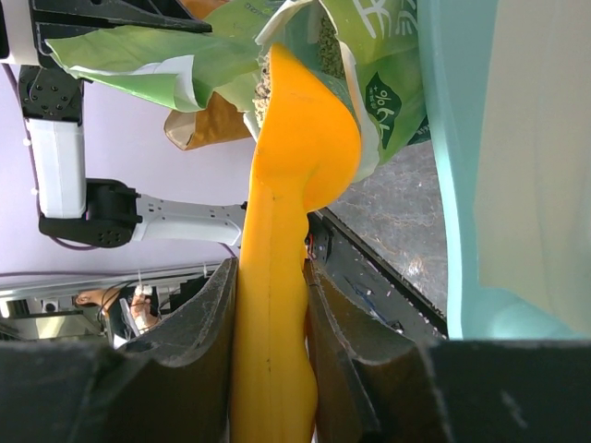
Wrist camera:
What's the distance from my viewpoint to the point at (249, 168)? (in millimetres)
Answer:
Approximately 1046 millimetres.
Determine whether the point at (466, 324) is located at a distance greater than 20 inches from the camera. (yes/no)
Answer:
no
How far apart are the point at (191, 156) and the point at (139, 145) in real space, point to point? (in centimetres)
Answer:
Best guess: 12.4 centimetres.
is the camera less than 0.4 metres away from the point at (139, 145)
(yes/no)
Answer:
no
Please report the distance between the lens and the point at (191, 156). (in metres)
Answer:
Roughly 0.979 metres.
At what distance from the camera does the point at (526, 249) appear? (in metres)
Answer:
Somewhere near 0.291 metres.
